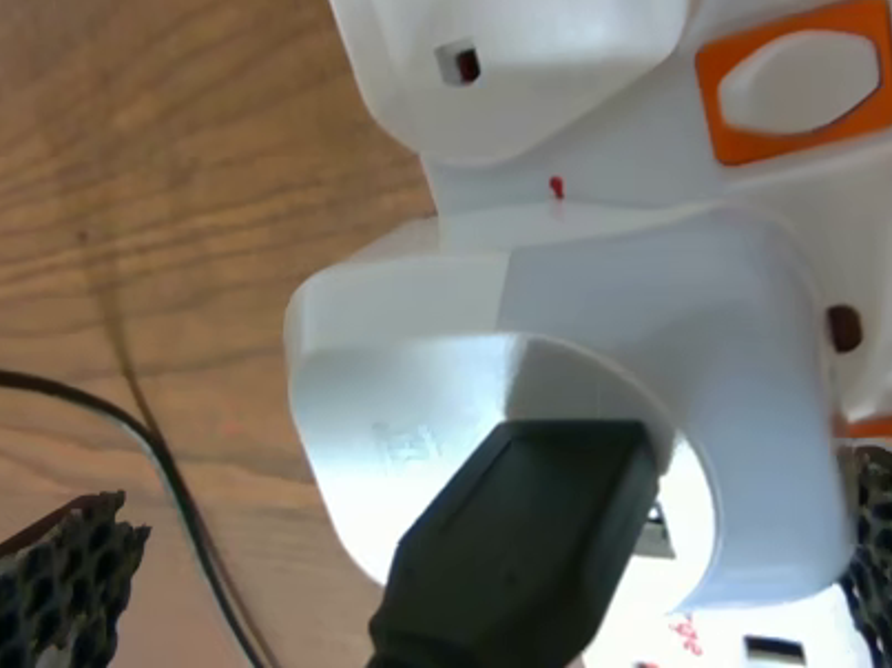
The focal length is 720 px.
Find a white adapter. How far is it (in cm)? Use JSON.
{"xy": [594, 381], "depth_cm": 6.9}
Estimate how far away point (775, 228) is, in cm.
7.4
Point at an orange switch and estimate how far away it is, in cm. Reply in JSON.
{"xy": [804, 82], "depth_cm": 8.3}
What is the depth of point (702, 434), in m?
0.066
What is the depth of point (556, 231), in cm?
8.3
